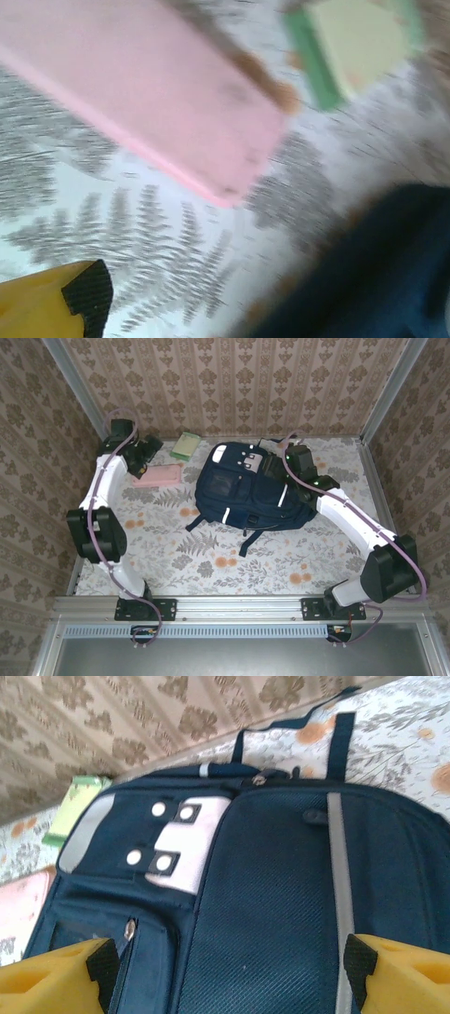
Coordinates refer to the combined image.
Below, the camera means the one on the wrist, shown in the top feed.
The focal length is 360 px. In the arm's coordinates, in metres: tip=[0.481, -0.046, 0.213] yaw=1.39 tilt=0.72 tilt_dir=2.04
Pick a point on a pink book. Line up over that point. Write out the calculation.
Pink book: at (129, 60)
Spot straight below the gripper: (127, 185)
Offset right in the image ≈ -0.003 m
Offset up in the image ≈ 0.082 m
Image right, in the arm's axes = (cos(yaw), sin(yaw)) = (cos(1.39), sin(1.39)) = (0.180, 0.984)
Image up, in the arm's axes = (-sin(yaw), cos(yaw)) = (-0.984, 0.180)
Move = offset right × image right + offset up × image up = -0.003 × (0.180, 0.984) + 0.082 × (-0.984, 0.180) = (-0.081, 0.012) m
New position = tip + move = (0.481, -0.046) + (-0.081, 0.012) = (0.400, -0.034) m
Distance to move = √((-0.081)² + 0.012²) = 0.082 m
Lined up already (within 0.02 m)? 0.082 ≥ 0.02, so no
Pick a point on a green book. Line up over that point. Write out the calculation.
Green book: at (356, 32)
Spot straight below the gripper: (127, 185)
Offset right in the image ≈ 0.199 m
Offset up in the image ≈ 0.128 m
Image right, in the arm's axes = (cos(yaw), sin(yaw)) = (cos(1.39), sin(1.39)) = (0.180, 0.984)
Image up, in the arm's axes = (-sin(yaw), cos(yaw)) = (-0.984, 0.180)
Move = offset right × image right + offset up × image up = 0.199 × (0.180, 0.984) + 0.128 × (-0.984, 0.180) = (-0.090, 0.219) m
New position = tip + move = (0.481, -0.046) + (-0.090, 0.219) = (0.391, 0.173) m
Distance to move = √((-0.090)² + 0.219²) = 0.237 m
Lined up already (within 0.02 m)? 0.237 ≥ 0.02, so no
